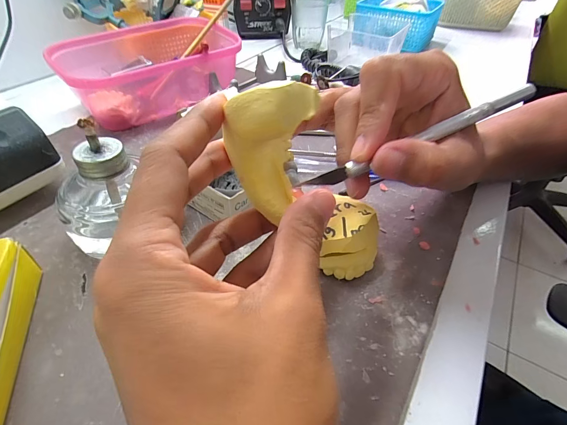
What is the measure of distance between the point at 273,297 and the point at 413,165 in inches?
3.66

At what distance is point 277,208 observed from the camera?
0.140m

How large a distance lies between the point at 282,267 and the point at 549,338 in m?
1.276

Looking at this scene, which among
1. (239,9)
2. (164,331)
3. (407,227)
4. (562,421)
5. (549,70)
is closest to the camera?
(164,331)

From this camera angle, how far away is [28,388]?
0.514 feet

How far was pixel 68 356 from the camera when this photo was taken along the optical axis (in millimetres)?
168

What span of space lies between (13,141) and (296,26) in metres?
0.456

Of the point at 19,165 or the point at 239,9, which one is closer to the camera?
the point at 19,165

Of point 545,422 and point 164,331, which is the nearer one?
point 164,331

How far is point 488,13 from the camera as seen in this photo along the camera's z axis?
63.5cm

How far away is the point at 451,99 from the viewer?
0.166 meters

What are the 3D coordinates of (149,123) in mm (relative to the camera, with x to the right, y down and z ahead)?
(-150, -100, 349)

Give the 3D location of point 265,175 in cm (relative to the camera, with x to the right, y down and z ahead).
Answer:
(-0.8, -1.6, 13.9)

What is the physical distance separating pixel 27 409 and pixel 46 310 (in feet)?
0.181

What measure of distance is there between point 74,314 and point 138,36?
0.345 m

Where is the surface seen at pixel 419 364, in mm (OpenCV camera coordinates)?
(74, 83, 170)

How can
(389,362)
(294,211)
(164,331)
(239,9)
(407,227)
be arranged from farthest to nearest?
(239,9)
(407,227)
(389,362)
(294,211)
(164,331)

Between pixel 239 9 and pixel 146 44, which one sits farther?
pixel 239 9

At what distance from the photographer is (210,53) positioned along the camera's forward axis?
1.101 ft

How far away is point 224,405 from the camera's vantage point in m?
0.077

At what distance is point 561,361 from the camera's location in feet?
3.094

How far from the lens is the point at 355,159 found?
0.497ft

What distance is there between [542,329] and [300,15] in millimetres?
1183
